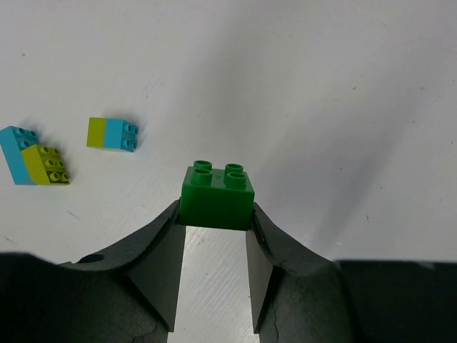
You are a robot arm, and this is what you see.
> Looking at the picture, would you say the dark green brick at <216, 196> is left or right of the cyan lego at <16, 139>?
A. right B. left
A. right
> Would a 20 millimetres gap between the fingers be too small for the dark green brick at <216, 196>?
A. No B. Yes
B. Yes
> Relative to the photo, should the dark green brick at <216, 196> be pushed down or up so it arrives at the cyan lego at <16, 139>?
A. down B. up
B. up
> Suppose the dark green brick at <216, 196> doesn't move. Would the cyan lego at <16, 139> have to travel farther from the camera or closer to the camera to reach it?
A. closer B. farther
A. closer
